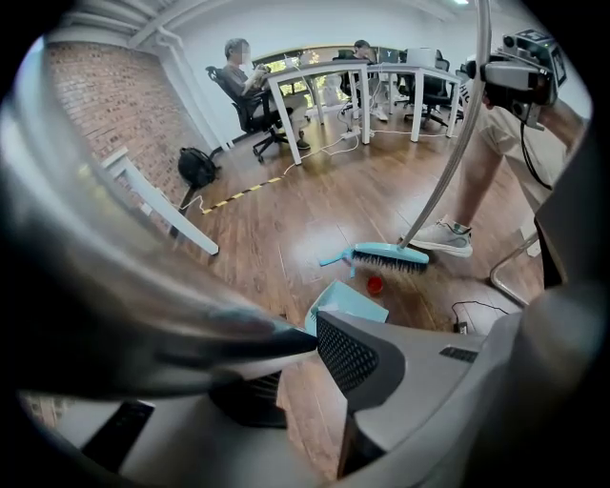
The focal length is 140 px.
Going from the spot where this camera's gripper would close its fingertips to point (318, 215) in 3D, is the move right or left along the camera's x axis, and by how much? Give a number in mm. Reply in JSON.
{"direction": "right", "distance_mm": 88}

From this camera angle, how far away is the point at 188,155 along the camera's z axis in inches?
49.81

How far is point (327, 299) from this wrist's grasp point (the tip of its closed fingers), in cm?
49.3

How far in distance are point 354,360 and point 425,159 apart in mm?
1639

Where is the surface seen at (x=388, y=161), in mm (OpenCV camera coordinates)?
(733, -674, 1031)

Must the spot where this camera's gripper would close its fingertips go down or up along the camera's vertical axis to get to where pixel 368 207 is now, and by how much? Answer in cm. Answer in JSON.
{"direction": "up", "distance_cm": 24.7}

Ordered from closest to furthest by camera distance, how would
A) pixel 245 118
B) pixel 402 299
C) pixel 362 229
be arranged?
pixel 402 299 → pixel 362 229 → pixel 245 118

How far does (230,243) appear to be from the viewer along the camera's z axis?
0.875 metres

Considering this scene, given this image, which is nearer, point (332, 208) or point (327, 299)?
point (327, 299)

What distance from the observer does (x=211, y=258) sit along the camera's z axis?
84.3cm

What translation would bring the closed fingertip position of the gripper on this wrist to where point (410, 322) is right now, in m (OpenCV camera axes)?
(0.401, 0.260, 0.316)

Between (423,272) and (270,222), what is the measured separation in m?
0.863

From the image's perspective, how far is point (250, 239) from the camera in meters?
0.848

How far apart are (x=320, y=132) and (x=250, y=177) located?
4.060 feet

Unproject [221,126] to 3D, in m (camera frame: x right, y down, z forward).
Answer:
(-1.450, -2.051, 1.973)

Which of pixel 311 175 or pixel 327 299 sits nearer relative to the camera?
pixel 327 299

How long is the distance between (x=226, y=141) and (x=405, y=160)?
9.384ft

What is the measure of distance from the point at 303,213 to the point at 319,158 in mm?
728

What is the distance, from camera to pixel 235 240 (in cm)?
87.6

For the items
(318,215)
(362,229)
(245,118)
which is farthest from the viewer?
(245,118)

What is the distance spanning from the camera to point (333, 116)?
216.1 cm

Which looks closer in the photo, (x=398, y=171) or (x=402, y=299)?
(x=402, y=299)

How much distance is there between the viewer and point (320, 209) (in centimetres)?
85.7

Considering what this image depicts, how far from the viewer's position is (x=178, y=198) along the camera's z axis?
126.4cm

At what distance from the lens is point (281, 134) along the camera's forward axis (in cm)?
155.9

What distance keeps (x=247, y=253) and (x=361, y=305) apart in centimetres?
64.6

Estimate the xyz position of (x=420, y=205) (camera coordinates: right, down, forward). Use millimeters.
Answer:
(719, -212, 717)
